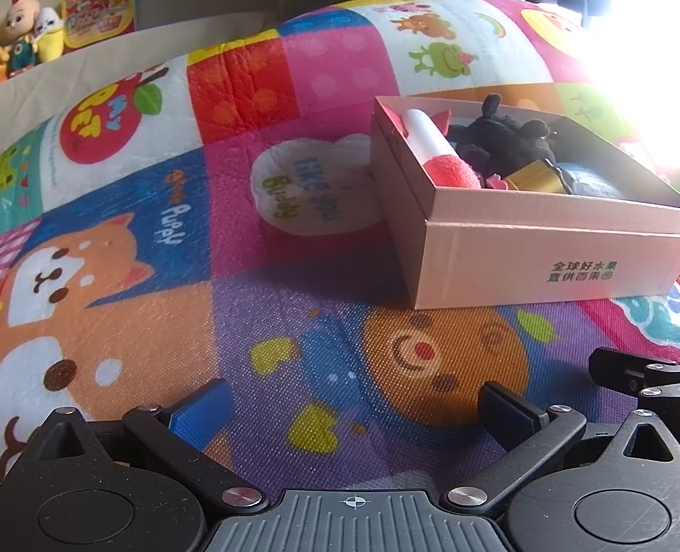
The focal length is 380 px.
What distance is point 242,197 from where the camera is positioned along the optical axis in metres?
0.310

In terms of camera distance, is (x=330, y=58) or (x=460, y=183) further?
(x=330, y=58)

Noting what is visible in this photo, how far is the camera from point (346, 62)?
0.340m

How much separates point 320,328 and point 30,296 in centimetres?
22.1

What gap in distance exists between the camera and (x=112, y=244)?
10.40 inches

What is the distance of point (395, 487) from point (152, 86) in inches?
16.04

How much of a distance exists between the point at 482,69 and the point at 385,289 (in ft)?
1.006

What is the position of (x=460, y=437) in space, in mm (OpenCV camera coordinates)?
(48, 64, 138)

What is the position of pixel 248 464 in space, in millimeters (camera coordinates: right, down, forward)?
(-35, 71, 130)

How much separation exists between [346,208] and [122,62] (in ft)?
2.931

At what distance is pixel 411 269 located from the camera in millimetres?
199

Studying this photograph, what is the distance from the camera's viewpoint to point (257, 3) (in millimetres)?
904

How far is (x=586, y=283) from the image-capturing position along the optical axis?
0.623 ft

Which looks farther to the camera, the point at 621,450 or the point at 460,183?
the point at 460,183

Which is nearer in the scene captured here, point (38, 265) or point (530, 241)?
point (530, 241)

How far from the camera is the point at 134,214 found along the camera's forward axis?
30.1 cm

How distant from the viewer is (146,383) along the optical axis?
0.160 metres

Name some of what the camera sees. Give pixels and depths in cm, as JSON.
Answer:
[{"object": "colourful play mat", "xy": [123, 314], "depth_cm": 19.8}, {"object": "pink cardboard box", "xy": [547, 258], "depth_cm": 17.7}, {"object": "pale blue packet", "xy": [588, 181], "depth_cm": 23.2}, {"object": "black plush toy", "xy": [501, 140], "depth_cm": 24.7}]
